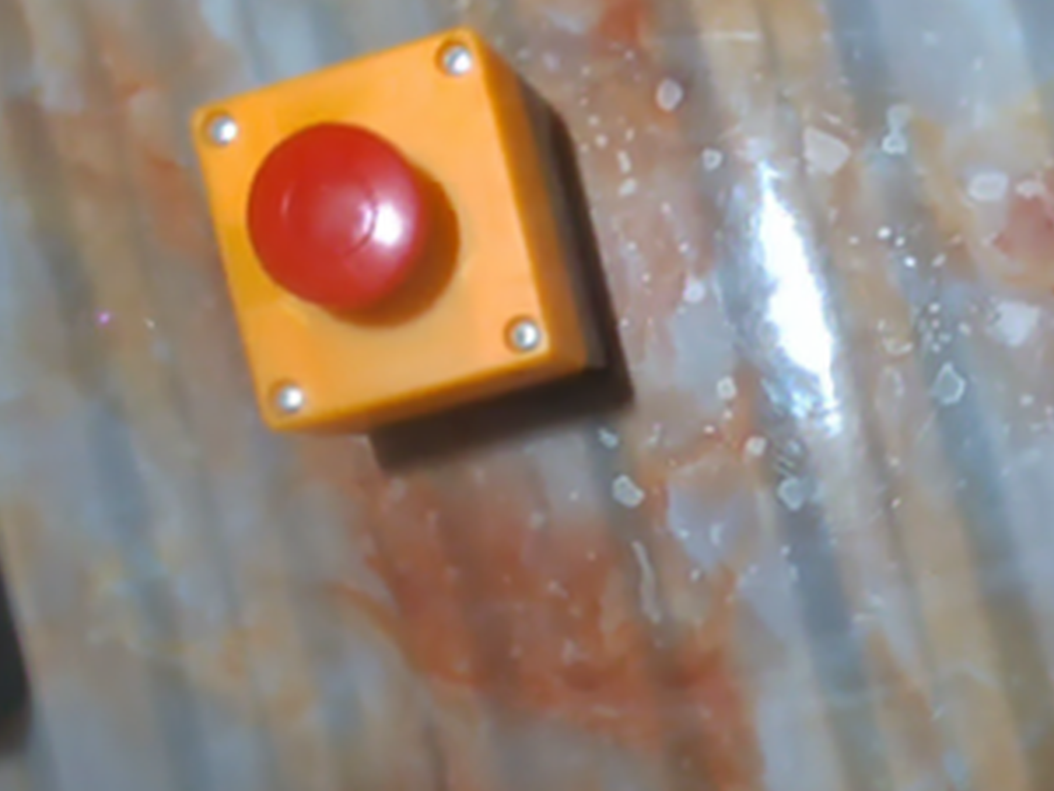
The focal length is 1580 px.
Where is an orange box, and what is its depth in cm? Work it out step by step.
Location: (470, 330)
Edge pixels: (355, 60), (447, 408)
Size in the image = sqrt((447 - 355)**2 + (408 - 60)**2) = 360 px
Physical size ~ 8.2 cm
Depth = focal length * physical size / size in the image = 1580 * 8.2 / 360 = 36.0 cm
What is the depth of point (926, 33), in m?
0.41
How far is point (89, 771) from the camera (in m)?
0.45
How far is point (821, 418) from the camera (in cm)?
41.1
